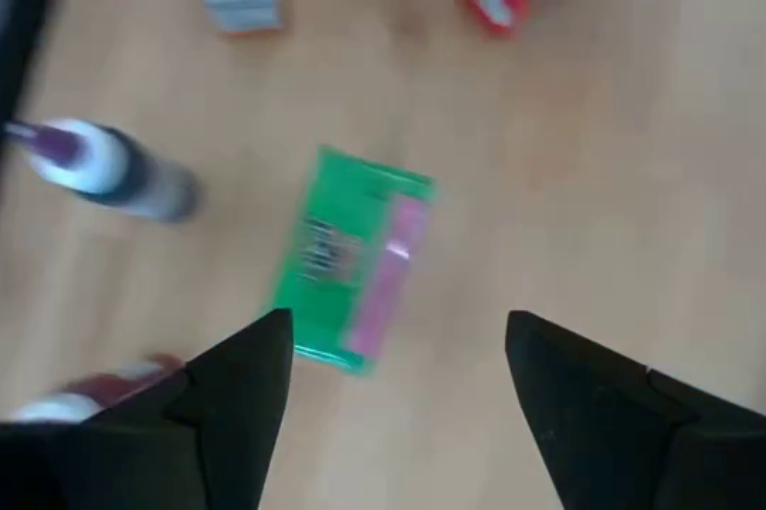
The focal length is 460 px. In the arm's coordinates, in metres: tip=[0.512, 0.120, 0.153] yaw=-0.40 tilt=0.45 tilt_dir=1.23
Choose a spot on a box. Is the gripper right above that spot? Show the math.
Box: at (356, 262)
Going straight down, the gripper lands at: (397, 320)
Offset right in the image ≈ -0.013 m
Offset up in the image ≈ 0.018 m
Image right, in the arm's axes = (cos(yaw), sin(yaw)) = (cos(-0.40), sin(-0.40)) = (0.921, -0.389)
Image up, in the arm's axes = (-sin(yaw), cos(yaw)) = (0.389, 0.921)
Move = offset right · image right + offset up · image up = -0.013 · (0.921, -0.389) + 0.018 · (0.389, 0.921) = (-0.005, 0.022) m
Goal = tip + move = (0.512, 0.120) + (-0.005, 0.022) = (0.507, 0.142) m
Length of the move = √((-0.005)² + 0.022²) = 0.023 m
Lined up (within 0.02 m)? 0.023 ≥ 0.02, so no
